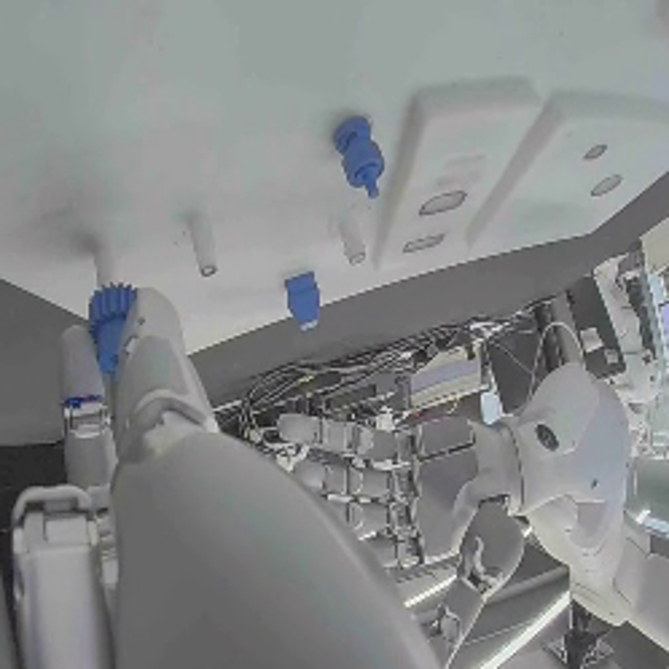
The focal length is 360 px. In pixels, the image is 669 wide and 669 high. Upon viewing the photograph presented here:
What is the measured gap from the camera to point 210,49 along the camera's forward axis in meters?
0.082

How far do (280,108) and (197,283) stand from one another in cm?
10.2

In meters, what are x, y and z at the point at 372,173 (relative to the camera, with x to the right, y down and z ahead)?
(0.015, -0.045, 0.129)

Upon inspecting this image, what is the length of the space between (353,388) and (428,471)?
36.2cm

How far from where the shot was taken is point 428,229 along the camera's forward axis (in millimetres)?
207

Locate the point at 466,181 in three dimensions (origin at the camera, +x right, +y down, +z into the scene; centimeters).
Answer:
(6.3, -5.9, 17.0)

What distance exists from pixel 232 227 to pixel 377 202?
0.234ft

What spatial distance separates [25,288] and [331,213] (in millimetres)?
143

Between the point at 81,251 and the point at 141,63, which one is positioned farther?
the point at 81,251

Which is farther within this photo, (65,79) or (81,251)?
(81,251)

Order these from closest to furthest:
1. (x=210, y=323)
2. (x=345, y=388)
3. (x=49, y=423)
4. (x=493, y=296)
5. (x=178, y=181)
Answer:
(x=178, y=181) < (x=210, y=323) < (x=49, y=423) < (x=493, y=296) < (x=345, y=388)

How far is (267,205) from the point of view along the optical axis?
0.153m

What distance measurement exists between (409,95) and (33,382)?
0.279 meters

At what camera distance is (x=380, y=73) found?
0.364 ft

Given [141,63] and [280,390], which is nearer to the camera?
[141,63]

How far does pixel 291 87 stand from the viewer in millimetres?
104

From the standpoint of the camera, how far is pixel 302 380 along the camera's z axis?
1.862 ft

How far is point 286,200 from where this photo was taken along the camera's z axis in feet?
0.505

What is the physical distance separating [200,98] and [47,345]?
166 mm

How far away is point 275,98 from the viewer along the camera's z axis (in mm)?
105

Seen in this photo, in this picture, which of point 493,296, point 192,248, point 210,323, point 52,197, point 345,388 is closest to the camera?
point 52,197

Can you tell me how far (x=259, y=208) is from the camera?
0.152m

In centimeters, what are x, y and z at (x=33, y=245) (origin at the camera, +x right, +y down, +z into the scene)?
(-10.5, -3.3, 10.2)
